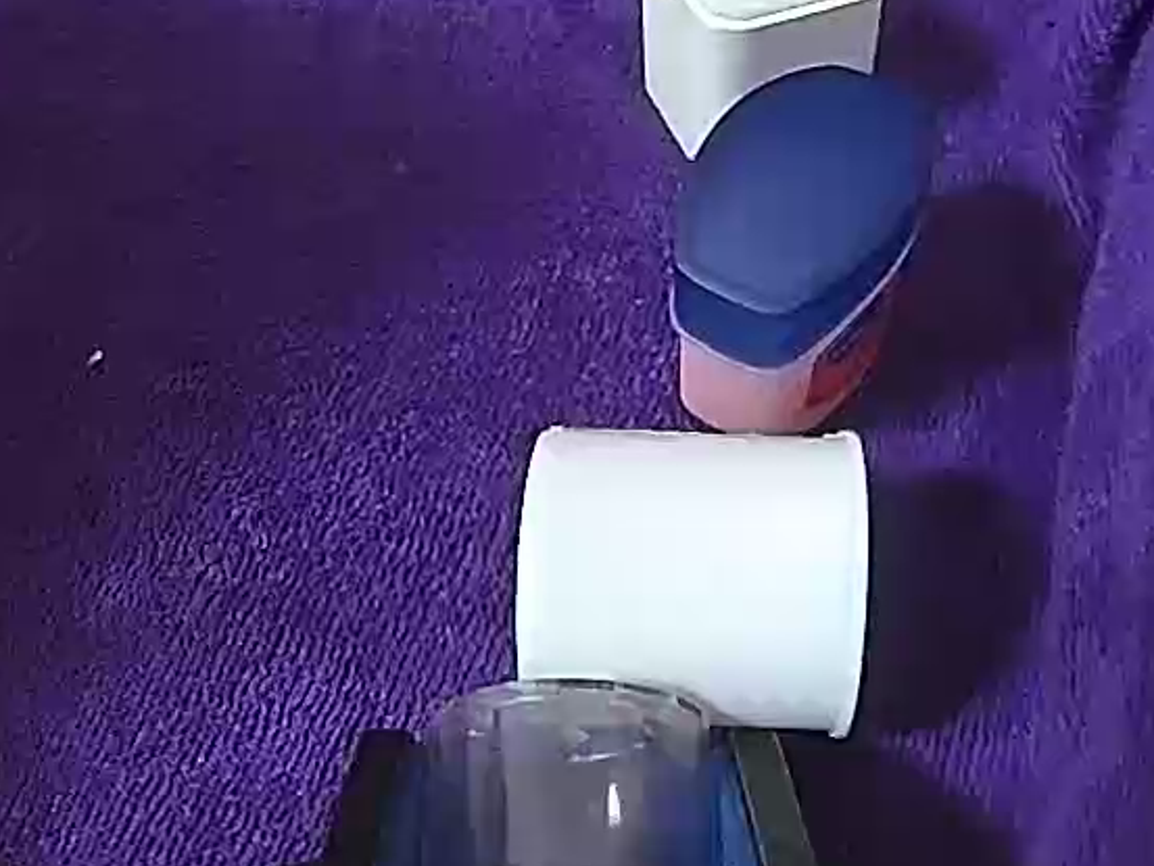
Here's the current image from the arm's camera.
### how wide the white roll located at <700, 566> is? [millimetres] Just the number.
30

### Please tell me the depth of the white roll located at <700, 566> as seen from the camera. [millimetres] Just the number.
110

